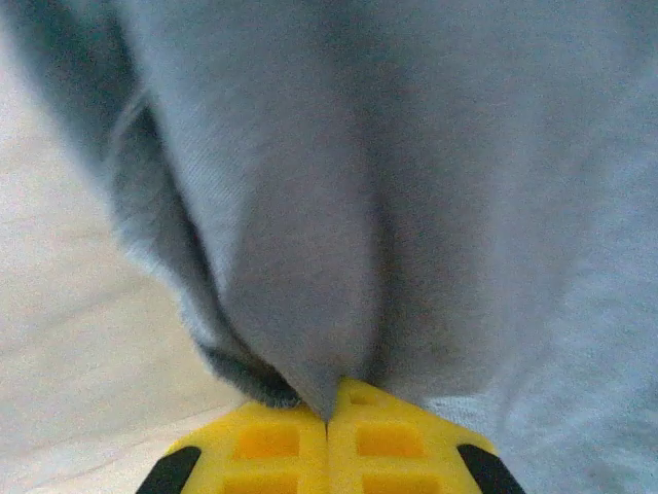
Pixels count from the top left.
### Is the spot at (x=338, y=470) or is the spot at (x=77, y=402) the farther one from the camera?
The spot at (x=77, y=402).

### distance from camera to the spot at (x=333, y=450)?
Approximately 6.2 centimetres.

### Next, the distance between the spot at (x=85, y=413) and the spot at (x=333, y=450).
Approximately 5.1 centimetres.

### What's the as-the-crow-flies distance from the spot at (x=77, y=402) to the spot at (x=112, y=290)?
Approximately 2.5 centimetres.

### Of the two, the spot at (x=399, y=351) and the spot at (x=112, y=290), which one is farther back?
The spot at (x=399, y=351).

